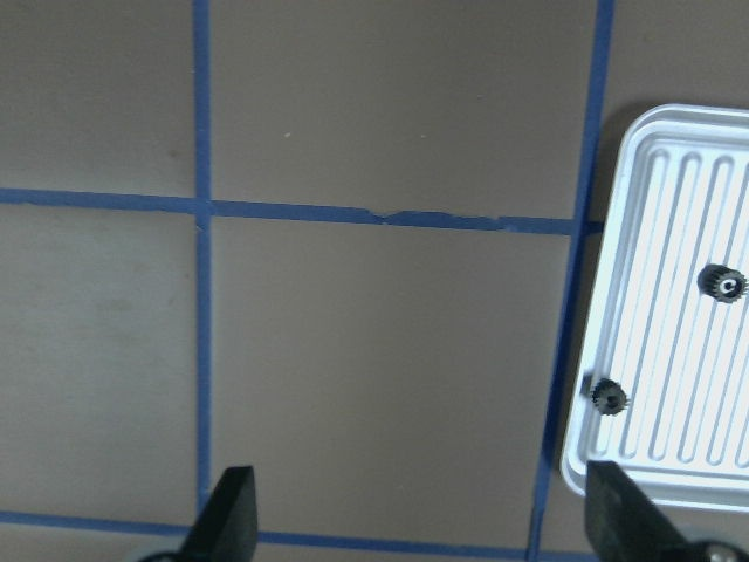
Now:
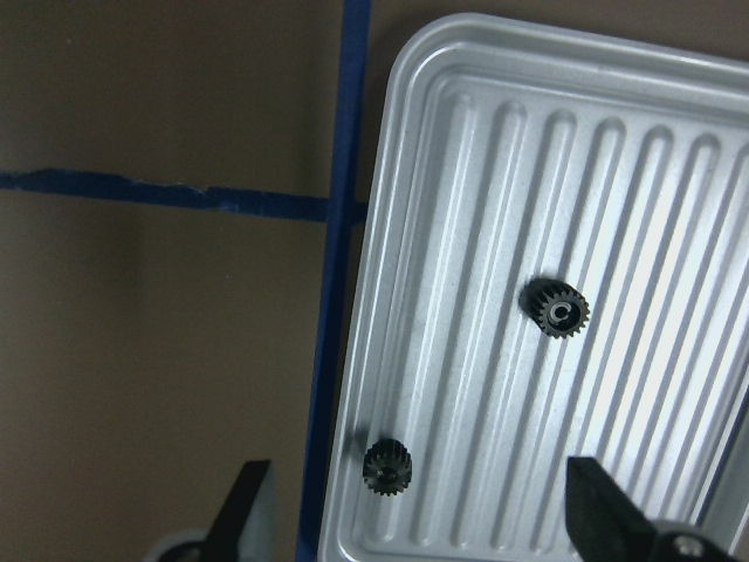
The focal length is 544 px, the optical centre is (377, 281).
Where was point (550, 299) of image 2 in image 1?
[721, 276]
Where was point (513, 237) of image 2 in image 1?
[693, 238]
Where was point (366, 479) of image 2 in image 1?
[597, 405]
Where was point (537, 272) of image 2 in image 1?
[709, 260]
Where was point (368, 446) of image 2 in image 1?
[593, 385]
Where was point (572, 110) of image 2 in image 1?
[731, 155]
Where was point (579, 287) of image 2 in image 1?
[738, 269]
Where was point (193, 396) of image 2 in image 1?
[479, 352]
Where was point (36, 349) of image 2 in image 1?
[384, 323]
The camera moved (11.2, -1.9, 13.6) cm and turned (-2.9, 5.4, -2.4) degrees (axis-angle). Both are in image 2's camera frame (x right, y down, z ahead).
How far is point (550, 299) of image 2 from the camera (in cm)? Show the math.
In image 1: (721, 276)
Lens distortion: small
With the camera's turn undone = (721, 276) rotated by (2.9, -5.4, 2.4) degrees = (654, 262)
Shift in x = 654 − 550 = 104 px
Pixels from centre = 654 − 377 = 277 px
Depth = (focal length × move right − pixels from centre × move ahead) / shift = (544 × 11.2 − 277 × 13.6) / 104 = (6092.8 − 3767.2) / 104 = 2325.6 / 104 = 22.4 cm
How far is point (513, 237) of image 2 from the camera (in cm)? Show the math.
In image 1: (693, 238)
Lens distortion: small
With the camera's turn undone = (693, 238) rotated by (2.9, -5.4, 2.4) degrees = (631, 225)
Shift in x = 631 − 513 = 118 px
Pixels from centre = 631 − 377 = 254 px
Depth = (focal length × move right − pixels from centre × move ahead) / shift = (544 × 11.2 − 254 × 13.6) / 118 = (6092.8 − 3454.4) / 118 = 2638.4 / 118 = 22.4 cm
